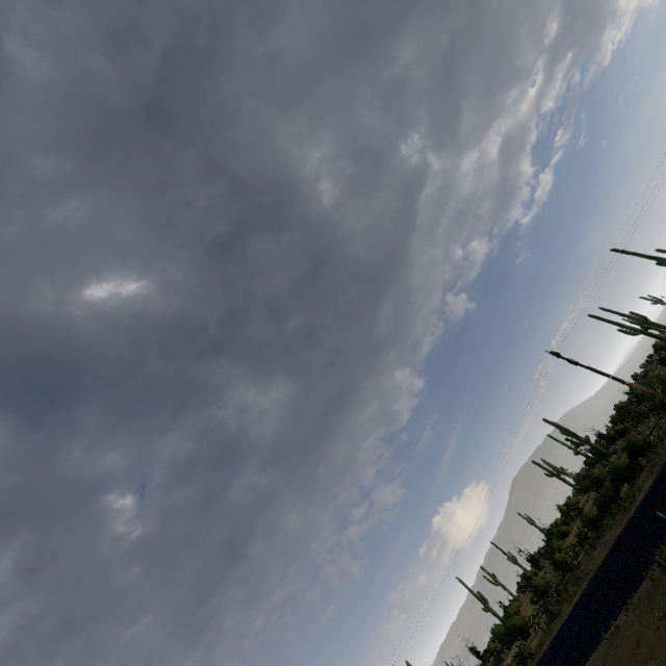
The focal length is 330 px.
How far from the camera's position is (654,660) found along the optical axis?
31.4 feet

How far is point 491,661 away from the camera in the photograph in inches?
1921

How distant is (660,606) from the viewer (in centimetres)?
1077

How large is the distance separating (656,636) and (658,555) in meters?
2.88

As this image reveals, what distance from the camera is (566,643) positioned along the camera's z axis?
1786 centimetres

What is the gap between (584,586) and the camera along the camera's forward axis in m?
21.1

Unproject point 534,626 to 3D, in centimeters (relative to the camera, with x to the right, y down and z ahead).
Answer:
(1726, 2520, 2855)

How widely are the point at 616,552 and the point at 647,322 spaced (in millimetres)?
53238

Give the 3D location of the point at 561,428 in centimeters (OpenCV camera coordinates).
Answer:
(3166, 1320, 4616)

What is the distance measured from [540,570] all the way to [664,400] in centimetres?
4454

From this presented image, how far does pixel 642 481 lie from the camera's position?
2073 cm

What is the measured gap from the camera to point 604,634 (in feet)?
44.6

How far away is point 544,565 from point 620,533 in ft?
125

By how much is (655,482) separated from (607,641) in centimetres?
976

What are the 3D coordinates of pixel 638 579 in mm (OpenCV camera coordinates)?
(12203, 9833, 13305)

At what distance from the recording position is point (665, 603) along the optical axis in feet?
34.8

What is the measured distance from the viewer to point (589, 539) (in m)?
28.6

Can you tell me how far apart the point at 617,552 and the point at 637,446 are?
780 centimetres
